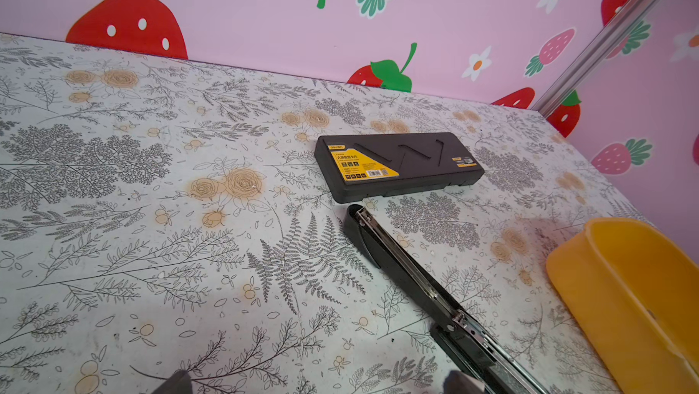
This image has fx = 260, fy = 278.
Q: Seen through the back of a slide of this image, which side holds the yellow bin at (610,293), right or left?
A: left
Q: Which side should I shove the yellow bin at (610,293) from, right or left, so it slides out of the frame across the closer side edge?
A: left
